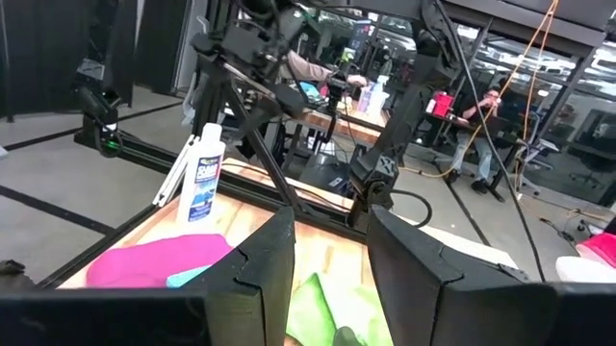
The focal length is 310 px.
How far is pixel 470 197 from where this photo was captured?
12.928ft

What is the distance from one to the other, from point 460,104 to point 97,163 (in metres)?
4.11

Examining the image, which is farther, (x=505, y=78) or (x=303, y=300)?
(x=505, y=78)

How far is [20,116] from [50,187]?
1.05 metres

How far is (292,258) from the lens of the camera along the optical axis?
0.09m

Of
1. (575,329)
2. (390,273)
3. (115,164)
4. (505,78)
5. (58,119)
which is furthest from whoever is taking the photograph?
(505,78)

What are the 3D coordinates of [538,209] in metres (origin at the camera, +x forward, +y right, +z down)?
(4.200, 3.137, 0.512)

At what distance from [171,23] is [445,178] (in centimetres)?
395.9

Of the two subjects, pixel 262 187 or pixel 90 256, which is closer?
pixel 90 256

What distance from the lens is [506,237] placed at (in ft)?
10.26

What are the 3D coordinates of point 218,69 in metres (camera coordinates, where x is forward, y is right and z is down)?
(0.460, -0.130, -0.150)

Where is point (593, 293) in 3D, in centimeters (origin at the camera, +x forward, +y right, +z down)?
(3.5, 3.2, 1.4)

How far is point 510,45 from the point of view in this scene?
161.84 inches

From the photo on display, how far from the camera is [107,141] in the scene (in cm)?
67.4

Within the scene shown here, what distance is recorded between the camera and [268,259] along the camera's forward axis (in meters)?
0.07

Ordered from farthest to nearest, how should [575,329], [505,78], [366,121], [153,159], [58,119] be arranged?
1. [505,78]
2. [58,119]
3. [366,121]
4. [153,159]
5. [575,329]

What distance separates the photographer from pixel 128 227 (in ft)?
1.61

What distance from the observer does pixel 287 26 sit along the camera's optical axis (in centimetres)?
43.7

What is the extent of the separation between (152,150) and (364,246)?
0.51m

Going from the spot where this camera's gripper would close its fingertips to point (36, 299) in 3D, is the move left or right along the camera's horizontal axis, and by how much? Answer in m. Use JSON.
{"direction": "left", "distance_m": 0.041}

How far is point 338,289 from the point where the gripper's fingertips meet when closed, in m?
0.42

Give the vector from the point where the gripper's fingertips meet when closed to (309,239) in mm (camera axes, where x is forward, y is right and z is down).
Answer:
(492, -6, 113)

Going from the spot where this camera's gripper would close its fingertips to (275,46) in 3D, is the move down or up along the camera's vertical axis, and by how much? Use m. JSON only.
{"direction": "up", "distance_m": 0.190}

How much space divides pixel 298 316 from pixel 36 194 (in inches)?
78.34

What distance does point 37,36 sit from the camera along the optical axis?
2286 mm

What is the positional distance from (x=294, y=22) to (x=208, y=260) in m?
0.37

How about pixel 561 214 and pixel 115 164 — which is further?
pixel 561 214
